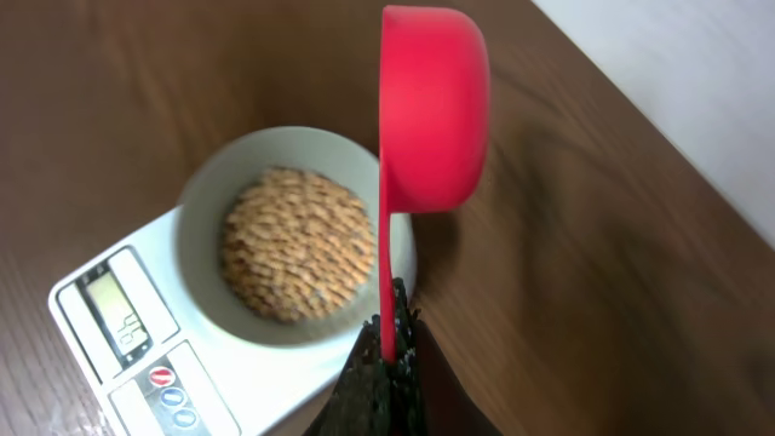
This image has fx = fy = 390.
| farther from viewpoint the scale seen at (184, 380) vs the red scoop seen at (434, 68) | The scale. |
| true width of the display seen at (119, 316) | 19 mm. |
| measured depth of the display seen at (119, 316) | 245 mm. |
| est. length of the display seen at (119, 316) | 51 mm. |
